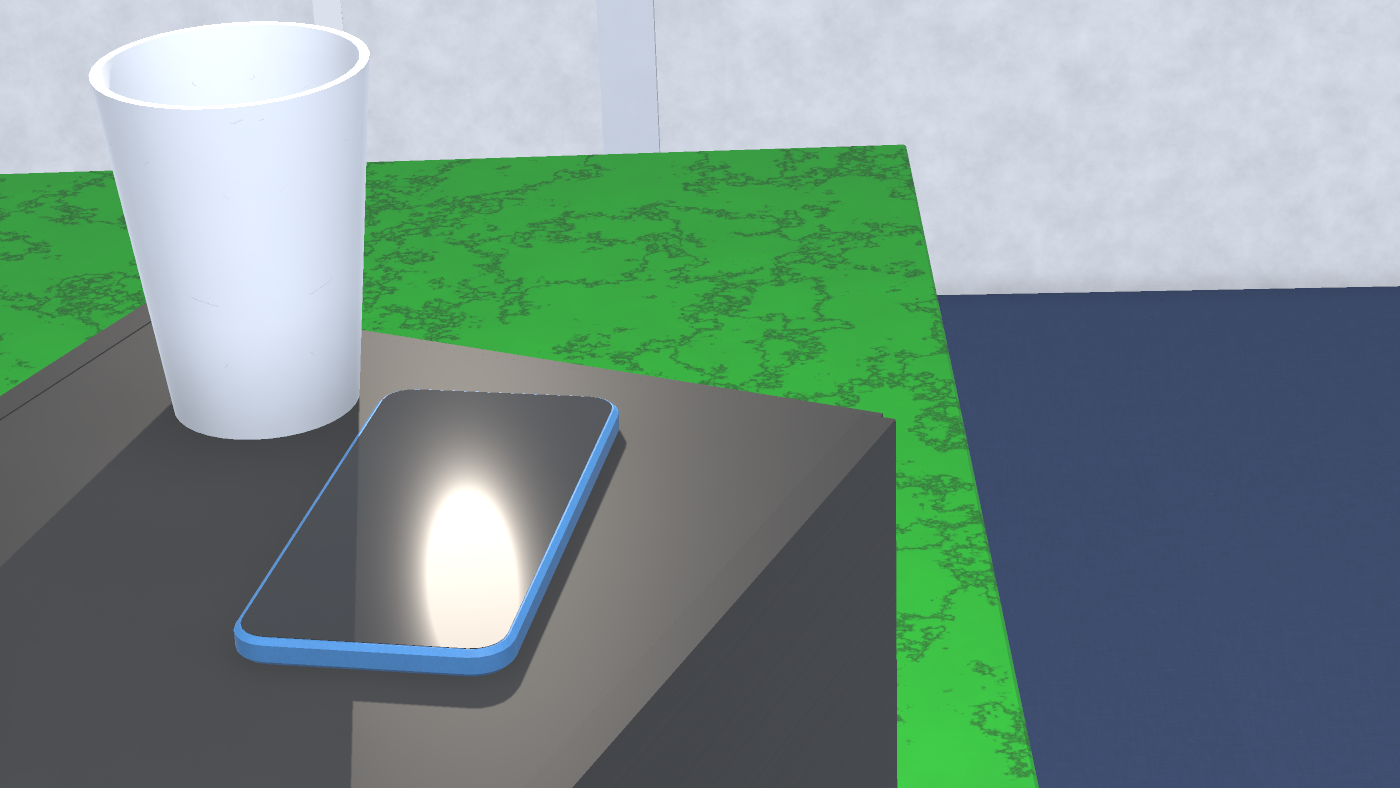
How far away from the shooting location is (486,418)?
84.2cm

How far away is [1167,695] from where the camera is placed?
3.104 metres

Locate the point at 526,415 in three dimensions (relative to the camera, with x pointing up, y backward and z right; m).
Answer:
(-0.007, -0.843, -0.053)

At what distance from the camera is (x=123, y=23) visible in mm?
4024

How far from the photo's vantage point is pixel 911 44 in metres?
4.002

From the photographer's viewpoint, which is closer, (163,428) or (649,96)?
(163,428)

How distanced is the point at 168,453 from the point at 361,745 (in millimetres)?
188

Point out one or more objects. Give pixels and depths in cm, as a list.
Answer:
- cup (245, 215): 81.3 cm

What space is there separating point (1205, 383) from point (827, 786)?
308.4 cm

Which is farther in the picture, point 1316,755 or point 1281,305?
point 1281,305

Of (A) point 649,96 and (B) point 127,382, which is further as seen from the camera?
(A) point 649,96

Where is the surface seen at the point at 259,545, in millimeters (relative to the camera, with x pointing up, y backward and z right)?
(-43, -789, -126)

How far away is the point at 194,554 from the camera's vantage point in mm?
786

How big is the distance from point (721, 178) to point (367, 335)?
3.506 ft

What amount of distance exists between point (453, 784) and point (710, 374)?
100.6 cm

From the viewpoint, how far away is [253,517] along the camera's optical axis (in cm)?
80.5

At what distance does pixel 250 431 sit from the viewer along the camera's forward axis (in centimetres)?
85.2

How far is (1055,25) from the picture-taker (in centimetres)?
398.3
